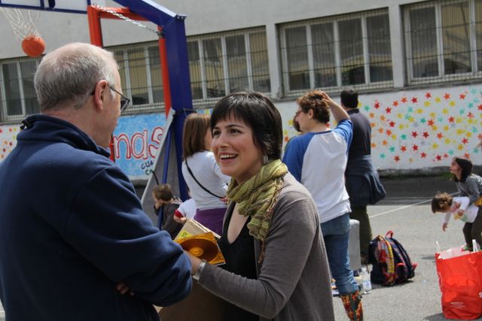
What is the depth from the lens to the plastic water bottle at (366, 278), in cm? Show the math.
Opposite edges: (365, 265), (367, 293)
Physical size across the view: about 27.8 cm
Apparent size = sqrt((367 - 365)^2 + (293 - 265)^2) = 28 px
Focal length: about 650 px
Distance from the camera = focal length * physical size / apparent size = 650 * 27.8 / 28 = 645.4 cm
